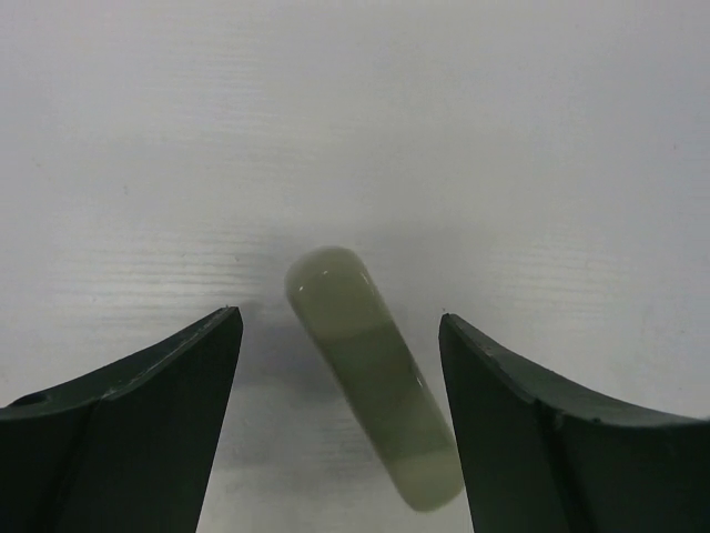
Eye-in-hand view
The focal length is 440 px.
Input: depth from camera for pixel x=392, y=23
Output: 19.7 centimeters.
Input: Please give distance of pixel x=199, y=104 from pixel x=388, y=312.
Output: 12.0 centimeters.
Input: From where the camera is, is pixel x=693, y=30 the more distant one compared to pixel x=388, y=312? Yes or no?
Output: Yes.
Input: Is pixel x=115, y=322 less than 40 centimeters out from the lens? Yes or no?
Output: Yes.
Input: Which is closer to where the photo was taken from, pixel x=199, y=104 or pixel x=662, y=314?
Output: Pixel x=199, y=104.
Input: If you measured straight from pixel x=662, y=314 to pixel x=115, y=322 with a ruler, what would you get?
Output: 25.0 centimeters.
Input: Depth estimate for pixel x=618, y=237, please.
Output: 20.9 centimeters.
